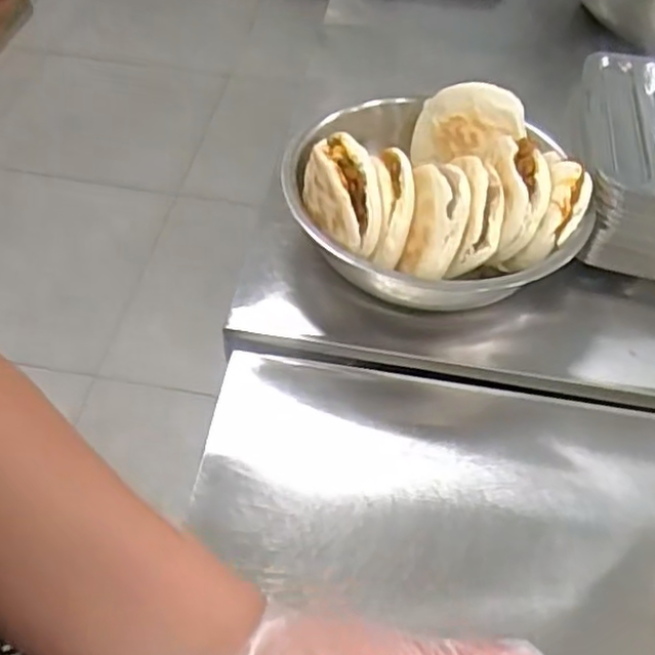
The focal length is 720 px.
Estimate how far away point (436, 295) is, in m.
0.624
